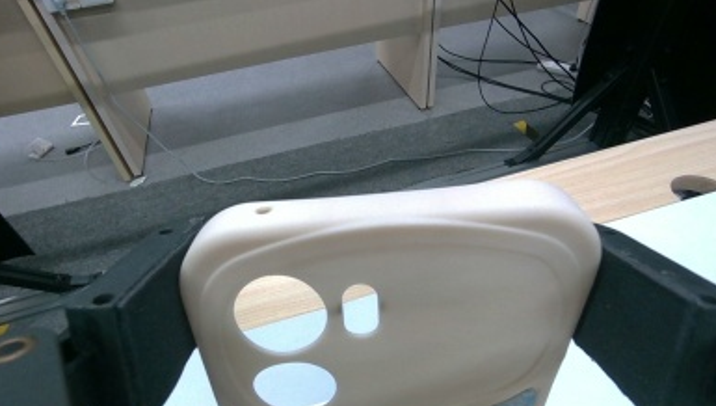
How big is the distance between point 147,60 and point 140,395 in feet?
4.798

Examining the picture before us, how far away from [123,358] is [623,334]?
0.292 feet

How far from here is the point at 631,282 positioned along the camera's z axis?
0.246 ft

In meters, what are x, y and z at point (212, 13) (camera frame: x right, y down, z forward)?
(-0.457, -0.595, 1.261)

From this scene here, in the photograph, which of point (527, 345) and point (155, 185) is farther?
point (155, 185)

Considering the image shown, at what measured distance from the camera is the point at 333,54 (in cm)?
223.1

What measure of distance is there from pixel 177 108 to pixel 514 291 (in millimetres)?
2093

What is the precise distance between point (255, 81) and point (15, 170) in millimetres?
1113

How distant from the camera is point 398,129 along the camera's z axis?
5.433 feet

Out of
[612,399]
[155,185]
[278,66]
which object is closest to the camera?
[612,399]

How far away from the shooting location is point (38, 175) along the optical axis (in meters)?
1.578

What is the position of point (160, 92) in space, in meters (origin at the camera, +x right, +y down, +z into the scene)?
(-1.011, -0.567, 2.040)

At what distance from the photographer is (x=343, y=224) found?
2.88 inches

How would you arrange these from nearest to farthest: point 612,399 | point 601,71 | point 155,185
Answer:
point 612,399 → point 601,71 → point 155,185

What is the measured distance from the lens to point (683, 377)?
0.066m

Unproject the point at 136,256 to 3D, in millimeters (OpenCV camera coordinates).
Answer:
(-42, 10, 76)

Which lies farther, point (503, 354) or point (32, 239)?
point (32, 239)

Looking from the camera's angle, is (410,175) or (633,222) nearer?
(633,222)

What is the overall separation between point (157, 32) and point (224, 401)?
1416mm

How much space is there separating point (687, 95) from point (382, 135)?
0.964 meters

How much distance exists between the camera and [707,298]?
0.065m

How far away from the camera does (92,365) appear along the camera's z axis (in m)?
0.062

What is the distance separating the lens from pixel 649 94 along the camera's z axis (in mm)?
1245
